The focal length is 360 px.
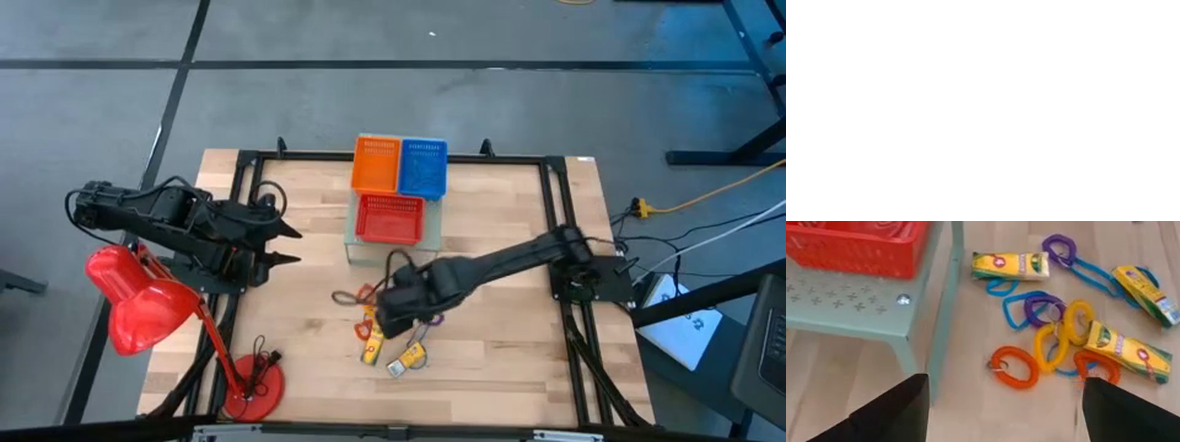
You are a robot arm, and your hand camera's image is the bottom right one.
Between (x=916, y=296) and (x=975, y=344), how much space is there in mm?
162

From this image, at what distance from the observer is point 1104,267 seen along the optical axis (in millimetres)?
479

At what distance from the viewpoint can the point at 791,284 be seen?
0.259 meters

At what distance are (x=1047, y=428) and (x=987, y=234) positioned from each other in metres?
0.275

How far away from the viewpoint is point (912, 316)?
0.251m

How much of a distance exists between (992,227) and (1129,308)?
8.45 inches

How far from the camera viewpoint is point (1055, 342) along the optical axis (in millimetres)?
415

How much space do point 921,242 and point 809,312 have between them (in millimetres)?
94

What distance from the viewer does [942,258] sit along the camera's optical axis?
472 mm

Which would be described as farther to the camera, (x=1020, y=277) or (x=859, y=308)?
(x=1020, y=277)

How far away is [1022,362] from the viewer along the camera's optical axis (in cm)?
40.3

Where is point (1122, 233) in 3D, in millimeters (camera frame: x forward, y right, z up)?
(513, 197, 140)

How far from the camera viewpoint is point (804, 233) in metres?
0.212

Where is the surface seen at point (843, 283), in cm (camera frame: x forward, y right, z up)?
(26.3, -10.4, 3.6)

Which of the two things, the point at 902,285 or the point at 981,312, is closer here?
the point at 902,285

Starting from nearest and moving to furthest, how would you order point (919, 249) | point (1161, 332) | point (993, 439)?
point (919, 249)
point (993, 439)
point (1161, 332)

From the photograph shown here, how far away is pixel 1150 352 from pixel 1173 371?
40mm

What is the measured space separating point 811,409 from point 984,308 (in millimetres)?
223

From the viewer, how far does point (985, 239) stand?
0.494 metres

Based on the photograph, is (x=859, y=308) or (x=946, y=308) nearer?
(x=859, y=308)

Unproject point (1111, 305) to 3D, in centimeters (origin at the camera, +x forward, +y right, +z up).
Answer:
(44.9, 15.8, 3.3)

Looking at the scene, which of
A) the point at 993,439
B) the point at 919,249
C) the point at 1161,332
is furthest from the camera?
the point at 1161,332

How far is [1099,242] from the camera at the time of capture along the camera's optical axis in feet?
1.646
